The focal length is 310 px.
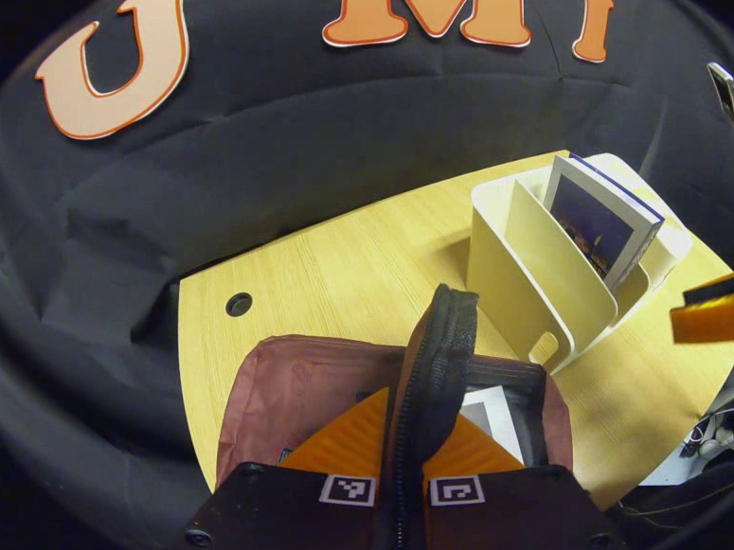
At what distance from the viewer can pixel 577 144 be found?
0.66 metres

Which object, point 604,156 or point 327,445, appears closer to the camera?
point 327,445

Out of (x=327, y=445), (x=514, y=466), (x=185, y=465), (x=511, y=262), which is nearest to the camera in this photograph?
(x=514, y=466)

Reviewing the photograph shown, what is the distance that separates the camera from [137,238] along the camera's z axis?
0.44 meters

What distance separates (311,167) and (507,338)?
17.50 inches

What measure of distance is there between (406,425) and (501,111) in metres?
0.67

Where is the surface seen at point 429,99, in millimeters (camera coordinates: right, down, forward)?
(101, -348, 438)

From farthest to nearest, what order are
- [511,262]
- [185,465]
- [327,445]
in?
[185,465], [511,262], [327,445]

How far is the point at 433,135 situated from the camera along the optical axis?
0.52 m

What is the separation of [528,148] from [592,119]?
21.2 centimetres

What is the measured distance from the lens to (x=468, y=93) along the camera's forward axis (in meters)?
0.45

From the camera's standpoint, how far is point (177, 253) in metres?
0.51

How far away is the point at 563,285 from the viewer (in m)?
0.35

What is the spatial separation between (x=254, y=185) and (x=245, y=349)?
310 mm

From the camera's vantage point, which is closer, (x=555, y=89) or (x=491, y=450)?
(x=491, y=450)

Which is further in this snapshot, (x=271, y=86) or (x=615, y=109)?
(x=615, y=109)

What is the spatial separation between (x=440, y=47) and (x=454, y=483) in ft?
1.82

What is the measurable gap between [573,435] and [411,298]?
0.35m

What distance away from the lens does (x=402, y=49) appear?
12.98 inches

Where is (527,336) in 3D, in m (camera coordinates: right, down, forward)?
(0.202, 0.090, 0.340)

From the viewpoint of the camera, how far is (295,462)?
80mm

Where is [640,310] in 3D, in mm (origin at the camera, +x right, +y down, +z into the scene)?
(482, 72, 371)

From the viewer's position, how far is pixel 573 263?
0.32 m
